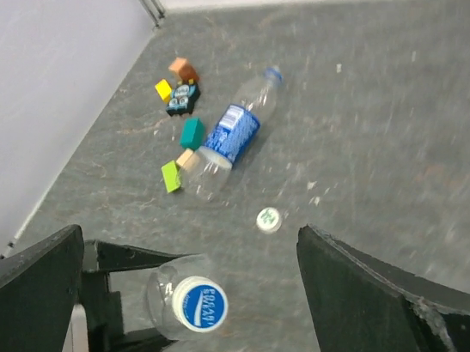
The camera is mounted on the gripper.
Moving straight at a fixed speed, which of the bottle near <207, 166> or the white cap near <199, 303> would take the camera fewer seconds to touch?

The white cap

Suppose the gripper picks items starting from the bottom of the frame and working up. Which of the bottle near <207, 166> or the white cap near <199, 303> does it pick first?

The white cap

